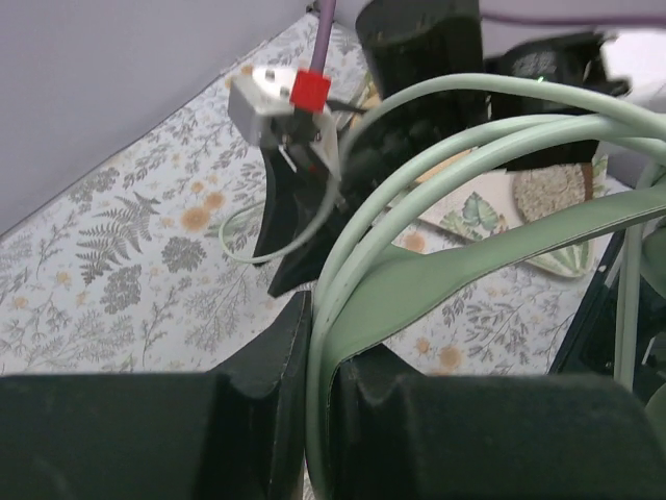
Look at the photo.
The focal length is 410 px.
Query: Give the depth of the point at [251, 122] relative to the camera.
Result: 219 millimetres
Query: Who's farther from the camera here, the point at [130, 442] or the point at [374, 288]?
Result: The point at [374, 288]
Query: Any idea how far the point at [251, 122] is from the point at [324, 407]?
Result: 167 millimetres
Query: Depth of the point at [584, 330] from the viewer?
Result: 563 millimetres
Query: Estimate the camera's range to the point at [626, 61].
Result: 243 millimetres
